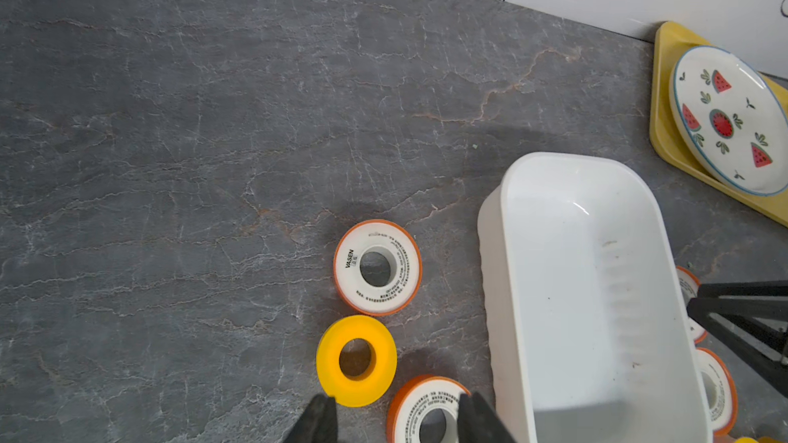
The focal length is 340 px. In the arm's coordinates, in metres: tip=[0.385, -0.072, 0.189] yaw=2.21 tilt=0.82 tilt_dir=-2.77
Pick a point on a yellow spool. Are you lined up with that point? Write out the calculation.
Yellow spool: at (355, 360)
Where the gripper would land if lowered vertically: (336, 364)
Error right in the image ≈ 0.017 m
Error up in the image ≈ 0.000 m
Image right, in the arm's axes = (cos(yaw), sin(yaw)) = (cos(2.21), sin(2.21)) = (-0.597, 0.803)
Image up, in the arm's axes = (-sin(yaw), cos(yaw)) = (-0.803, -0.597)
Move = error right * image right + error up * image up = 0.017 * (-0.597, 0.803) + 0.000 * (-0.803, -0.597) = (-0.010, 0.014) m
New position = tip + move = (0.385, -0.072) + (-0.010, 0.014) = (0.375, -0.058) m
Length of the move = sqrt((-0.010)^2 + 0.014^2) = 0.017 m
Lined up (within 0.02 m)? 0.017 < 0.02, so yes
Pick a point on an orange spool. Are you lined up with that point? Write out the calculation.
Orange spool: at (430, 434)
Where the gripper would land if lowered vertically: (336, 364)
Error right in the image ≈ 0.078 m
Error up in the image ≈ -0.053 m
Image right, in the arm's axes = (cos(yaw), sin(yaw)) = (cos(2.21), sin(2.21)) = (-0.597, 0.803)
Image up, in the arm's axes = (-sin(yaw), cos(yaw)) = (-0.803, -0.597)
Move = error right * image right + error up * image up = 0.078 * (-0.597, 0.803) + (-0.053) * (-0.803, -0.597) = (-0.004, 0.094) m
New position = tip + move = (0.385, -0.072) + (-0.004, 0.094) = (0.381, 0.022) m
Length of the move = sqrt((-0.004)^2 + 0.094^2) = 0.094 m
Lined up (within 0.02 m)? 0.094 >= 0.02, so no
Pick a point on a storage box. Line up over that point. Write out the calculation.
Storage box: at (596, 304)
Where the gripper would land if lowered vertically: (336, 364)
Error right in the image ≈ 0.252 m
Error up in the image ≈ 0.043 m
Image right, in the arm's axes = (cos(yaw), sin(yaw)) = (cos(2.21), sin(2.21)) = (-0.597, 0.803)
Image up, in the arm's axes = (-sin(yaw), cos(yaw)) = (-0.803, -0.597)
Move = error right * image right + error up * image up = 0.252 * (-0.597, 0.803) + 0.043 * (-0.803, -0.597) = (-0.185, 0.177) m
New position = tip + move = (0.385, -0.072) + (-0.185, 0.177) = (0.200, 0.105) m
Length of the move = sqrt((-0.185)^2 + 0.177^2) = 0.256 m
Lined up before the move (within 0.02 m)? 0.256 >= 0.02, so no
